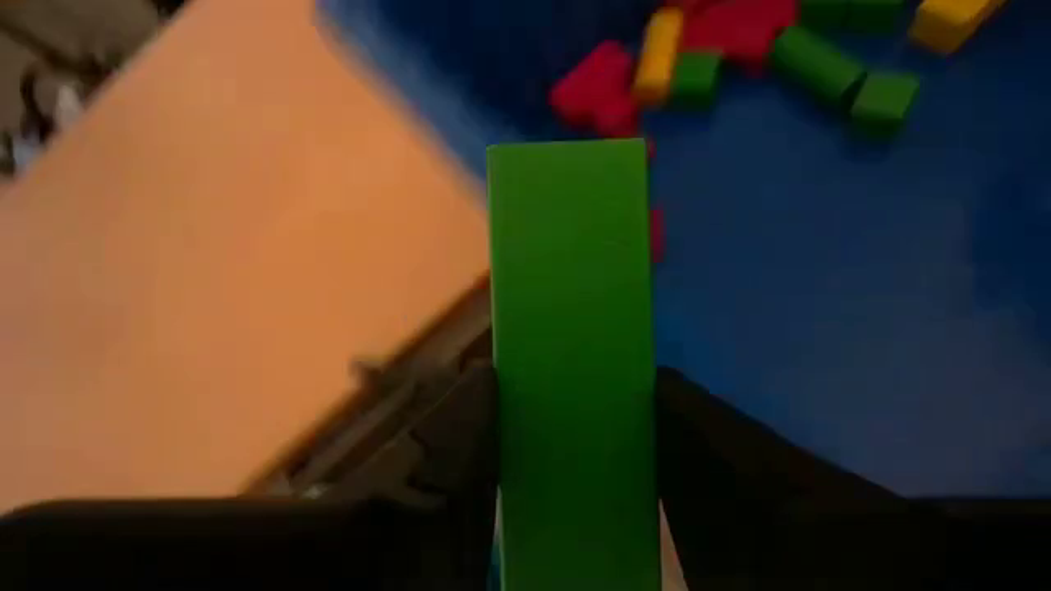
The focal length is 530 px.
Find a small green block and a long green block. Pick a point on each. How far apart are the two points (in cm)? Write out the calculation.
Small green block: at (695, 79), depth ~ 37.8 cm
Long green block: at (567, 186), depth ~ 9.6 cm
Difference in the image plane ~ 17.7 cm
Depth difference = 37.8 - 9.6 = 28.2 cm
Total distance = sqrt(difference in the image plane**2 + depth difference**2) = sqrt(17.7**2 + 28.2**2) = 33.3 cm
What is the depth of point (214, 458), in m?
0.51
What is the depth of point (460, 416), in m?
0.08
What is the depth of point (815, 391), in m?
0.32
